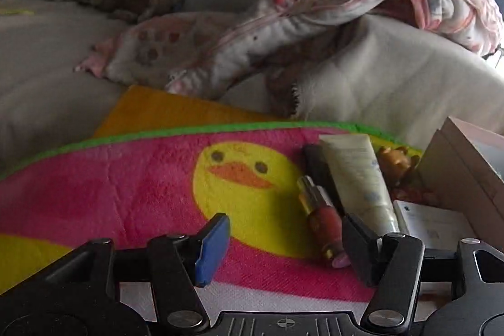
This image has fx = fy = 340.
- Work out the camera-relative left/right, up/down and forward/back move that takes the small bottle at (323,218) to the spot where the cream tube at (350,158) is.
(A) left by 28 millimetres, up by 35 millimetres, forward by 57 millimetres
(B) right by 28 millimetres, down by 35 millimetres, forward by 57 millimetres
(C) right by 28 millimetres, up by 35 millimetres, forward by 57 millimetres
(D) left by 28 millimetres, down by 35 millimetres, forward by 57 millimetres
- (C)
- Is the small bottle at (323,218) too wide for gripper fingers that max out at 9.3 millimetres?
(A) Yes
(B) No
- (A)
